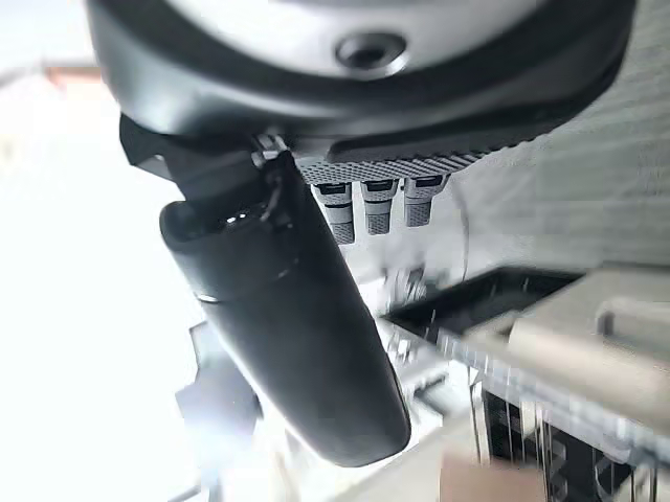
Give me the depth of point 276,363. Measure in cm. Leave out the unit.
6.6
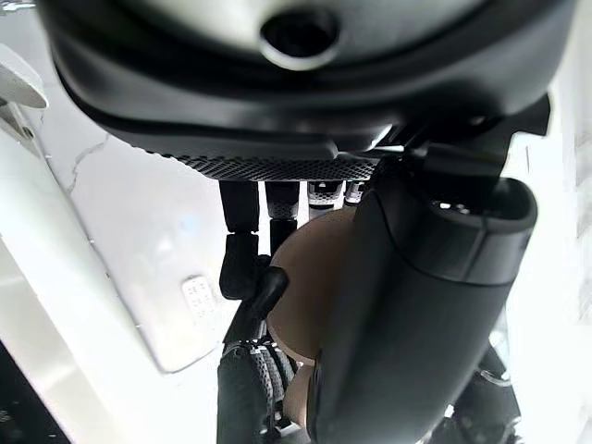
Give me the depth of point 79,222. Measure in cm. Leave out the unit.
61.7
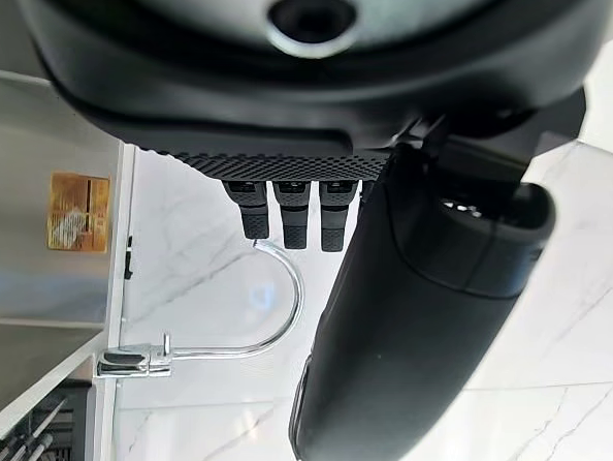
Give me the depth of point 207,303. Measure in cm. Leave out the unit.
61.1
